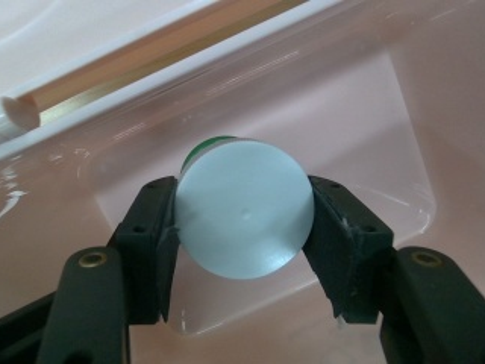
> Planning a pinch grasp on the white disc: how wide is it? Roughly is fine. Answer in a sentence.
The real width of the white disc is roughly 4 centimetres.
